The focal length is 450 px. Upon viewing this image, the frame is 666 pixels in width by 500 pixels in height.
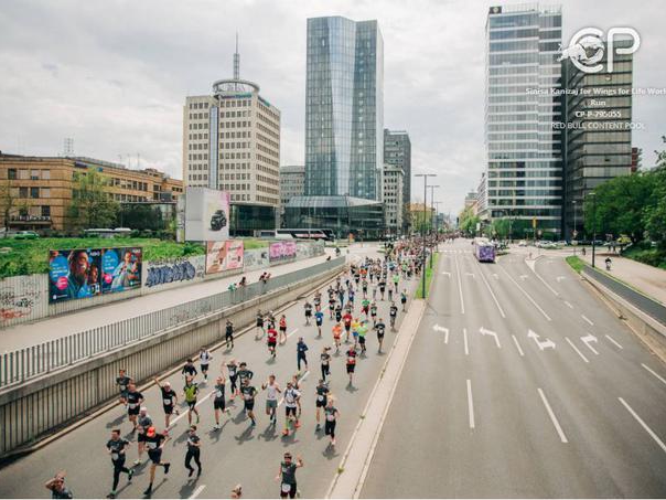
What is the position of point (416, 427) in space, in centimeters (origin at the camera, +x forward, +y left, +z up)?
(1406, -257, -550)

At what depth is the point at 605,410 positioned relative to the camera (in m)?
15.9

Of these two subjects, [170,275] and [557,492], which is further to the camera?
[170,275]

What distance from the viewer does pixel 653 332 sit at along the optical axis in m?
25.8

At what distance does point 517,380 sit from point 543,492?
8680 mm

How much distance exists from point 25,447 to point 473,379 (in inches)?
620

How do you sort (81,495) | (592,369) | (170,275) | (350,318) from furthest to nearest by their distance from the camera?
(170,275), (350,318), (592,369), (81,495)

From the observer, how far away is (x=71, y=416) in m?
13.8

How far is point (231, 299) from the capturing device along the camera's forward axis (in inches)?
1059

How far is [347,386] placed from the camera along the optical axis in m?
17.7

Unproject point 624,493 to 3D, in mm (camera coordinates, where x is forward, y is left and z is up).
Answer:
(10634, -6717, -5623)

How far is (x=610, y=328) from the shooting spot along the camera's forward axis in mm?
29107

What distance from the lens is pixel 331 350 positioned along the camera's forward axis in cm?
2309

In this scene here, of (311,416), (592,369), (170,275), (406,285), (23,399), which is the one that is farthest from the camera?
(406,285)

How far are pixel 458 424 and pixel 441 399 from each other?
2237 millimetres

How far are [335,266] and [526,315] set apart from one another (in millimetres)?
26921

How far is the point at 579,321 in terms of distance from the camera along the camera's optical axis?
101ft

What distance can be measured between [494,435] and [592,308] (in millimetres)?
26665

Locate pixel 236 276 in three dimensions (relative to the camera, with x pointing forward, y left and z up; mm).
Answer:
(43129, 9288, -2559)

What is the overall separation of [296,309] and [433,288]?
52.9 feet

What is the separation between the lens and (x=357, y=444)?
1279 cm

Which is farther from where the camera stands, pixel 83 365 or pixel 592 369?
pixel 592 369

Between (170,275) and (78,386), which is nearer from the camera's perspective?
(78,386)
